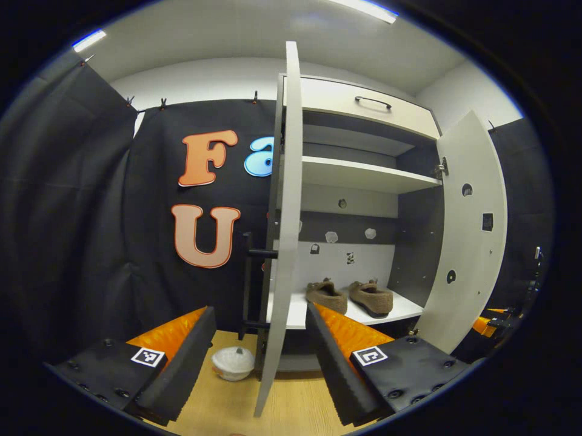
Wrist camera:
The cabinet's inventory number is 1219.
The spot at pixel (107, 215) is how far from the camera? Report lengths in inches. Leave out the unit.
22

Please tell me whether the spot at pixel (359, 315) or the spot at pixel (217, 338) is farther from the camera.
spot at pixel (217, 338)

Along the viewing direction, how far away is the shoe cabinet @ (357, 175)? Report lengths in inches. Leave out the unit.
22

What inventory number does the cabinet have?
1219

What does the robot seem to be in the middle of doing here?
Putting away or retrieving shoes

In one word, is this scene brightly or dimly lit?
Brightly

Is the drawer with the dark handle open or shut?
Shut

